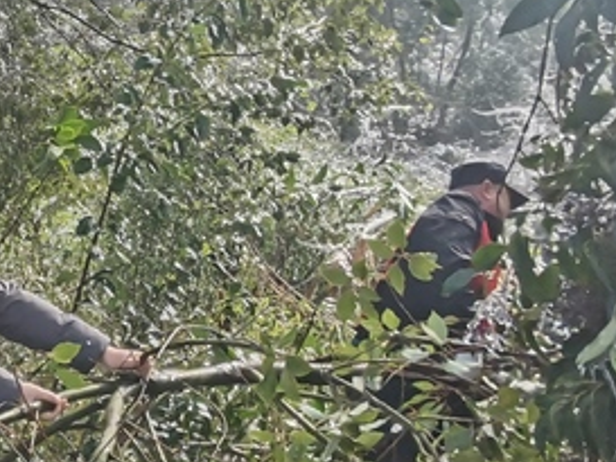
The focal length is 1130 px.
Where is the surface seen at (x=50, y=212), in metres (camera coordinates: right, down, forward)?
(-1.29, -0.09, 5.53)

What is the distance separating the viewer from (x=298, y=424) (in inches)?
95.2

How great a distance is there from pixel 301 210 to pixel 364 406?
3.31 meters

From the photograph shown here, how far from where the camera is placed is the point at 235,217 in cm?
481

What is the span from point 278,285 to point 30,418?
1074 mm

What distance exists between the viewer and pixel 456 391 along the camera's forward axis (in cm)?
214

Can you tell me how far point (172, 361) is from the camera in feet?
9.08

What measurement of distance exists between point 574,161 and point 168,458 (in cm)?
119

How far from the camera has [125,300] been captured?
14.8 feet

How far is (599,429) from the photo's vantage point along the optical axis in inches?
55.0

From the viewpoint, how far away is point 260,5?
4.90m

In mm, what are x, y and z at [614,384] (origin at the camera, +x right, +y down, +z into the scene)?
(322, 171, 1385)

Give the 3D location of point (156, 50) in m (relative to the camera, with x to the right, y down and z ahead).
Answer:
(-0.61, -0.72, 4.48)

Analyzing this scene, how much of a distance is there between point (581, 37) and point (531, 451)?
732mm

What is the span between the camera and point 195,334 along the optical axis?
256 centimetres

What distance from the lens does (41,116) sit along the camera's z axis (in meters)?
5.61
